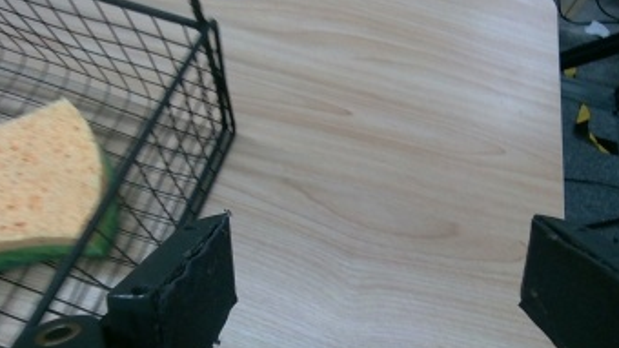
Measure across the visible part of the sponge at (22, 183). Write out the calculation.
True span: about 6.5 cm
Edges: (4, 123), (45, 259)
Span in the image = sqrt((45 - 4)^2 + (259 - 123)^2) = 142 px
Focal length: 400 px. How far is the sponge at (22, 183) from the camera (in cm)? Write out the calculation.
Depth = focal length * true span / span in the image = 400 * 6.5 / 142 = 18.3 cm
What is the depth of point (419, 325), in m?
0.192
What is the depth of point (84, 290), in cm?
18.0
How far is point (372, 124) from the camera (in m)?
0.241
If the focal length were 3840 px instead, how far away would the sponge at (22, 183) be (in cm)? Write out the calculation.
Depth = focal length * true span / span in the image = 3840 * 6.5 / 142 = 175.8 cm
